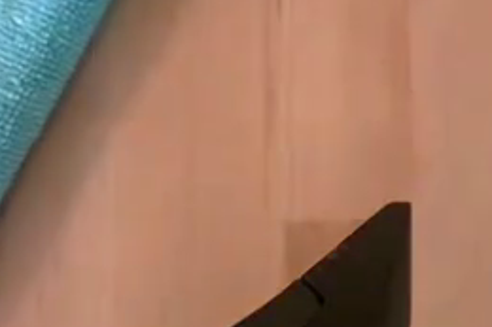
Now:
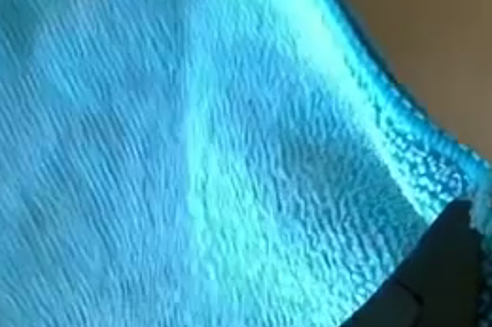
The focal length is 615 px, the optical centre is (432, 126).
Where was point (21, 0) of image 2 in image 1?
out of view
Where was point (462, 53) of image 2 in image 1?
out of view
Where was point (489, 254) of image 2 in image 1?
on the gripper
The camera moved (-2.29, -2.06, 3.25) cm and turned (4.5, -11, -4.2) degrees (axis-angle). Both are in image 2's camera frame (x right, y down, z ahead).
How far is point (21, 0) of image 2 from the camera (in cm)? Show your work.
Same point in image 1: out of view, so can't triangulate
Depth: about 18.4 cm
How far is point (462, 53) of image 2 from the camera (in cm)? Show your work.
Same point in image 1: out of view, so can't triangulate
Depth: about 16.6 cm
